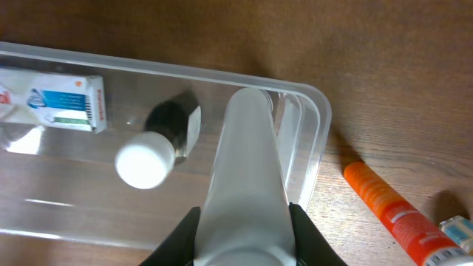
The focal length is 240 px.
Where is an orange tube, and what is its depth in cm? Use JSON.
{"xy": [429, 247], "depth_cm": 15.2}
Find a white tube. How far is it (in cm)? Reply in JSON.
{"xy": [245, 235], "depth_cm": 7.2}
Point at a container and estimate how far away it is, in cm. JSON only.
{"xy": [68, 200], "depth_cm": 28.3}
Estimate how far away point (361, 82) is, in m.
0.237
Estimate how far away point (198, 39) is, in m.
0.224
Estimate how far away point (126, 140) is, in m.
0.258
